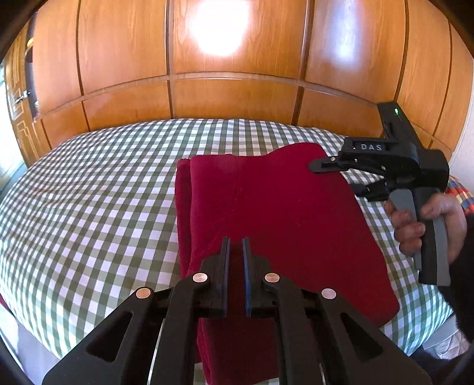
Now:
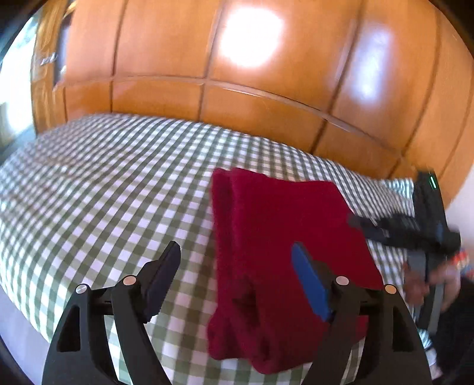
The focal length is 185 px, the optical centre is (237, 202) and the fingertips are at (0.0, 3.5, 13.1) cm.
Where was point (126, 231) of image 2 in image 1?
[106, 242]
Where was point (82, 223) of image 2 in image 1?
[69, 243]
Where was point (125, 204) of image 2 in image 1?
[104, 216]
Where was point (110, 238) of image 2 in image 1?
[93, 252]
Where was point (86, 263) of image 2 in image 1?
[75, 280]
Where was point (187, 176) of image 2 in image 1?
[160, 174]
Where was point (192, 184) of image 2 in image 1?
[165, 182]
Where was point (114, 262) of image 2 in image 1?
[98, 274]
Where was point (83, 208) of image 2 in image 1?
[68, 229]
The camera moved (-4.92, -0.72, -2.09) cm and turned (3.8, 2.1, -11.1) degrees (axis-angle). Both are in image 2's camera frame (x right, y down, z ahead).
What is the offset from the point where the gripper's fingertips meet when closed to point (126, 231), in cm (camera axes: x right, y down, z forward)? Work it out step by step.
Match in image 1: (106, 242)
Lens distortion: too large to triangulate
Estimated depth ≈ 21.9 cm
Right of the camera ≈ -15.3 cm
Down from the camera ≈ 4.0 cm
From the fingertips = (right, down, depth) - fingertips = (-15.3, 4.0, 21.9) - (0.0, 3.5, 13.1) = (-15.3, 0.5, 8.8) cm
Between the fingers? no
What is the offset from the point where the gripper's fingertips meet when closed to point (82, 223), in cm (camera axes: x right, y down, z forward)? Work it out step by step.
Match in image 1: (69, 243)
Lens distortion: too large to triangulate
Estimated depth ≈ 20.2 cm
Right of the camera ≈ -23.1 cm
Down from the camera ≈ 3.1 cm
From the fingertips = (right, down, depth) - fingertips = (-23.1, 3.1, 20.2) - (0.0, 3.5, 13.1) = (-23.1, -0.4, 7.1) cm
Between the fingers? no
